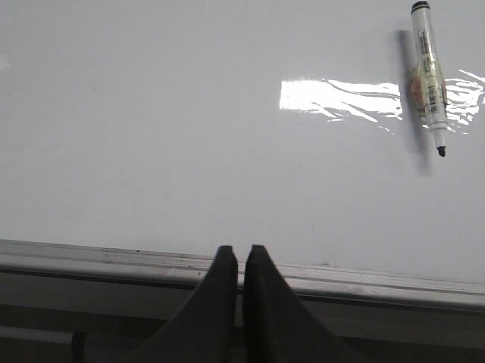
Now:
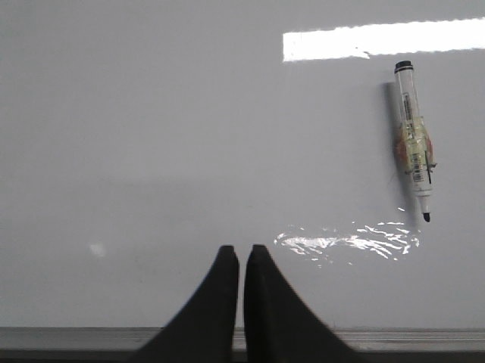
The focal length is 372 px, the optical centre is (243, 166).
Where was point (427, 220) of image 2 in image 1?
[442, 155]
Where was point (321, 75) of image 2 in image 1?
[336, 17]
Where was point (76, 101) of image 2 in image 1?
[81, 16]
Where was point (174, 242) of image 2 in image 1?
[166, 162]
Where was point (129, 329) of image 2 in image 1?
[101, 250]
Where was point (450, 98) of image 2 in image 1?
[464, 49]
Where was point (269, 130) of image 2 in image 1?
[279, 62]
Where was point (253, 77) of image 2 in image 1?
[267, 12]
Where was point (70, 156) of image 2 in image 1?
[65, 67]
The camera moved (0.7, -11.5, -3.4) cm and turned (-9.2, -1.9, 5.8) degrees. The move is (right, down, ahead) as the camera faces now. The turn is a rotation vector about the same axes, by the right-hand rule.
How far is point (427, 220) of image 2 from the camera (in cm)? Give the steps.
In image 1: (442, 155)
Lens distortion: small
Without the rotation = (442, 155) rotated by (9.2, 1.9, -5.8) degrees = (458, 72)
Disparity in y = 72 − 220 = -148 px
Pixels from centre = 72 − 166 = -94 px
Depth = (focal length × move down − pixels from centre × move ahead) ÷ disparity = (372 × (-11.5) − (-94) × (-3.4)) ÷ (-148) = (-4278 − 319.6) ÷ (-148) = -4597.6 ÷ (-148) = 31.1 cm
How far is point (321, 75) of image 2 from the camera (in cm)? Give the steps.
In image 1: (336, 17)
Lens distortion: small
Without the rotation = (336, 17) rotated by (9.2, 1.9, -5.8) degrees = (338, -70)
Disparity in y = -70 − 75 = -145 px
Pixels from centre = -70 − 166 = -236 px
Depth = (focal length × move down − pixels from centre × move ahead) ÷ disparity = (372 × (-11.5) − (-236) × (-3.4)) ÷ (-145) = (-4278 − 802.4) ÷ (-145) = -5080.4 ÷ (-145) = 35.0 cm
